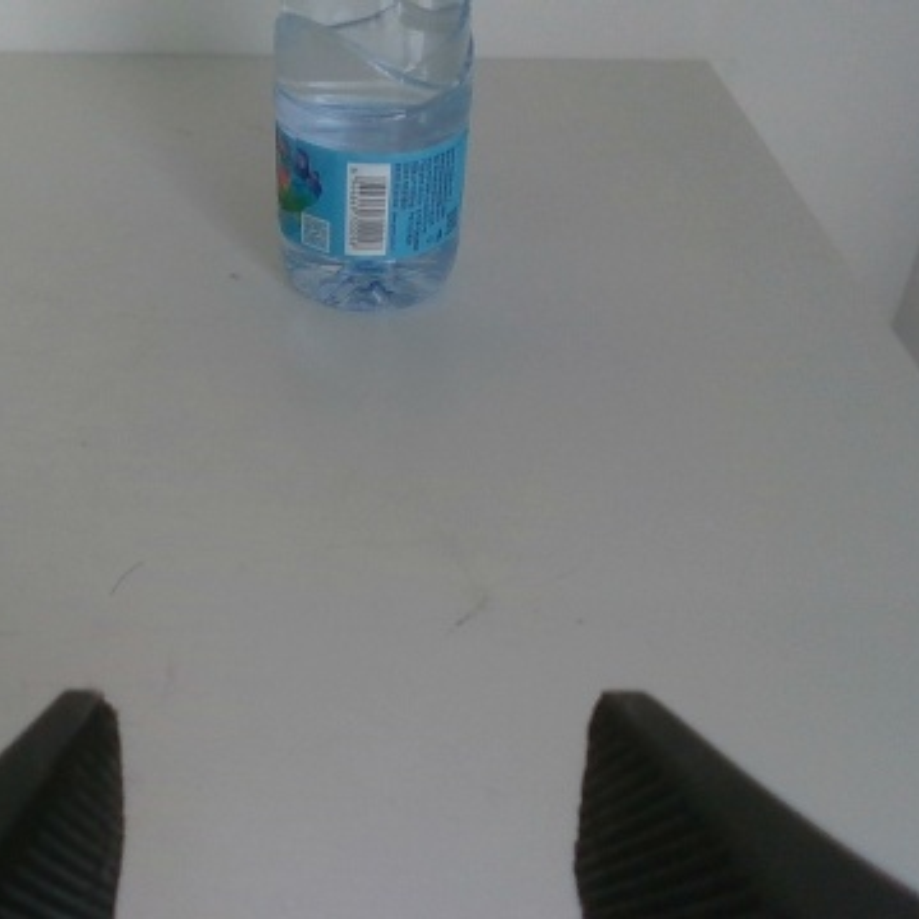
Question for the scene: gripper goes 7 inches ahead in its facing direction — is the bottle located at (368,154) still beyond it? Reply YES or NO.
YES
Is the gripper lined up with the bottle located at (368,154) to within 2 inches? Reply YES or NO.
YES
